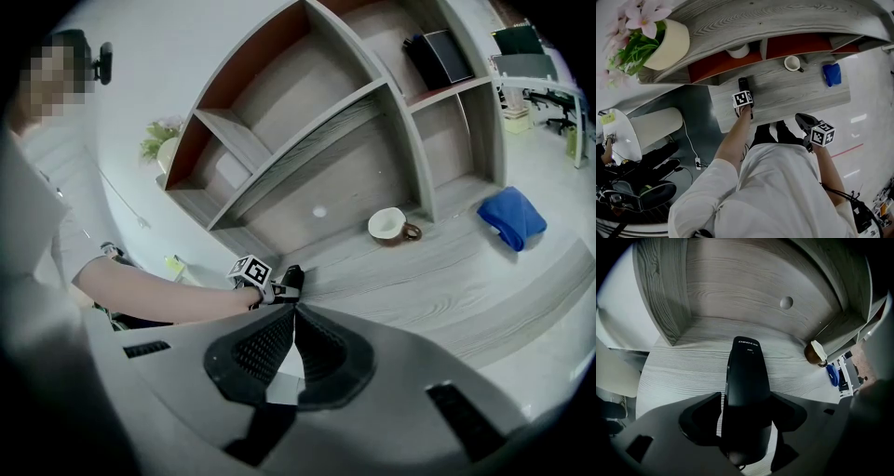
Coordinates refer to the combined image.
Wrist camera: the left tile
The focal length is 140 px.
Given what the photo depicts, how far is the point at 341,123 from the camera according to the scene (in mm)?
283

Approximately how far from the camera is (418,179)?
27.0 cm

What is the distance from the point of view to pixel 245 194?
18.36 inches

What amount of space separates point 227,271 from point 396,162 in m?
1.260

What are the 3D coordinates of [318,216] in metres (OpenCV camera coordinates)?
(0.069, -0.076, 0.503)

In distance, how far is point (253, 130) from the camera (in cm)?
33.8

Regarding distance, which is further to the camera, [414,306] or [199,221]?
[199,221]

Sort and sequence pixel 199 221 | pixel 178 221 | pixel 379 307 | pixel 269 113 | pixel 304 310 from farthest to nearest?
1. pixel 178 221
2. pixel 199 221
3. pixel 269 113
4. pixel 379 307
5. pixel 304 310

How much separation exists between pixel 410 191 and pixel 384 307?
0.358 meters

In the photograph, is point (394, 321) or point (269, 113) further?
point (269, 113)

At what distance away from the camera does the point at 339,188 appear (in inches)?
16.47

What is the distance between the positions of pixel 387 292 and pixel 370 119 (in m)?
0.416

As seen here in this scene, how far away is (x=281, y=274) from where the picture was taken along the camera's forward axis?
586mm

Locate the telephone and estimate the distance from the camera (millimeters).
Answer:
[291,276], 440 millimeters

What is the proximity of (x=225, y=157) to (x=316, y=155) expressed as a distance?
24.0 centimetres

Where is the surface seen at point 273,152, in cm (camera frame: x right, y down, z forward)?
(-7.5, -25.0, 37.3)

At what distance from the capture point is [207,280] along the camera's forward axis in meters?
1.341

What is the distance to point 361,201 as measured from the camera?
0.431 metres
